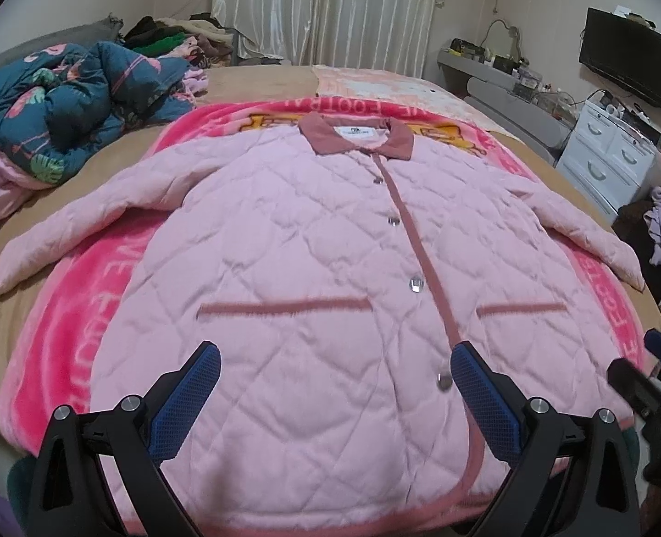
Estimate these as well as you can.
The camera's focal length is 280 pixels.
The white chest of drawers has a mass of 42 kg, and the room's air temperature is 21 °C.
Operator: Is pixel (291,417) nearer to the camera than the bed at pixel (252,80), or the other way round?
Robot: pixel (291,417)
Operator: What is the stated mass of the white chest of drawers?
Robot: 42 kg
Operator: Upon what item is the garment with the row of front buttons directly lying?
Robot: A bright pink blanket
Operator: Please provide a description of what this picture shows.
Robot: A pink quilted jacket is spread out over a bright pink blanket on a bed in a room, with black and blue gripper fingers in the foreground.
Operator: hey which is further back, pixel (548,101) or the pink quilted jacket at pixel (287,260)
Robot: pixel (548,101)
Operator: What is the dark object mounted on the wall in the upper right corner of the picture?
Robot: A flat-screen television
